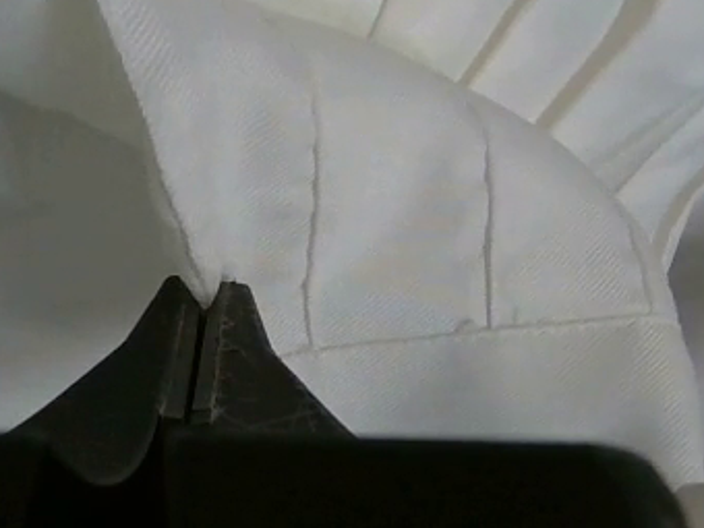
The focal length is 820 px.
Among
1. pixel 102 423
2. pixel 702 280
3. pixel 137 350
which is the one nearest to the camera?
pixel 102 423

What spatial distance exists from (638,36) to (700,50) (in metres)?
0.047

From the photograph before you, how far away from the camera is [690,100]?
1.098ft

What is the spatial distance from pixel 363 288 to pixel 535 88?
0.098 m

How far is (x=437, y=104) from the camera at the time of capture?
216mm

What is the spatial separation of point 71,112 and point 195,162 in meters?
0.027

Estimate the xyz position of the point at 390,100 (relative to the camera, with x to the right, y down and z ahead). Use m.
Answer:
(0.009, -0.040, 0.202)

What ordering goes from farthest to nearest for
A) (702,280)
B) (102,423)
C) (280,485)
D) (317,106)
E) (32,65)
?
1. (702,280)
2. (317,106)
3. (32,65)
4. (102,423)
5. (280,485)

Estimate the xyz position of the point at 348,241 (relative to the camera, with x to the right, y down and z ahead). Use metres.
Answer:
(-0.001, -0.006, 0.202)

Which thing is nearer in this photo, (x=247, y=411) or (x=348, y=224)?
(x=247, y=411)

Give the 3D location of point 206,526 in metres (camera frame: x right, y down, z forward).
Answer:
(-0.006, 0.010, 0.032)

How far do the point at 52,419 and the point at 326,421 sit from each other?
0.028m

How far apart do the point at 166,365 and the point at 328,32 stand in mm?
114

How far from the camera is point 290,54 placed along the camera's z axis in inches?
6.95

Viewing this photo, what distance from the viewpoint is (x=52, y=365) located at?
0.637 ft

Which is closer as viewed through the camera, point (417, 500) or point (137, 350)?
point (417, 500)

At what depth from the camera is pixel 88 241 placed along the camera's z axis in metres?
0.180

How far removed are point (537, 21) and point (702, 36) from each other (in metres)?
0.094

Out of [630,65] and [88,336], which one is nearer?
[88,336]

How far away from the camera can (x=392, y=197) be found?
0.209 m

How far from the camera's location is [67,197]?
0.556 ft

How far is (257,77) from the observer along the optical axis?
0.169 metres

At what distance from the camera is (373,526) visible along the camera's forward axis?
1.27 inches
